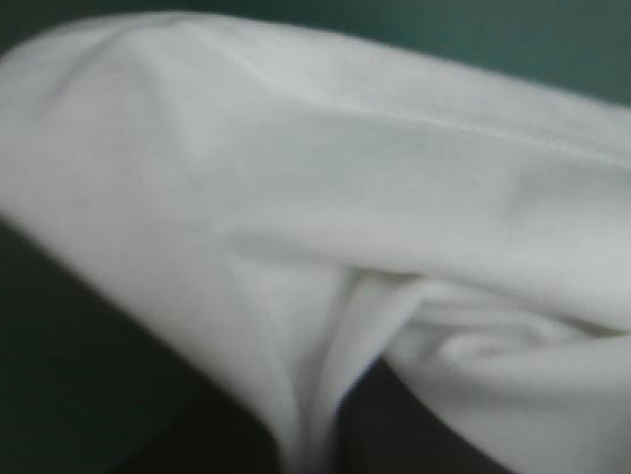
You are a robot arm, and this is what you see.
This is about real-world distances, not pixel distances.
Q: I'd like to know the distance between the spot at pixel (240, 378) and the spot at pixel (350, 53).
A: 8.0 cm.
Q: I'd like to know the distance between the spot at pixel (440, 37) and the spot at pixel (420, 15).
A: 0.7 cm.
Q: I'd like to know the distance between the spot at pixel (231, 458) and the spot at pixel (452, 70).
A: 10.1 cm.
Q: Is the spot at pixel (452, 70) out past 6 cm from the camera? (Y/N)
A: Y.
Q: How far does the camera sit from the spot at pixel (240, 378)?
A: 8.7 cm.
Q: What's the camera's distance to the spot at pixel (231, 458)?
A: 6.7 cm.
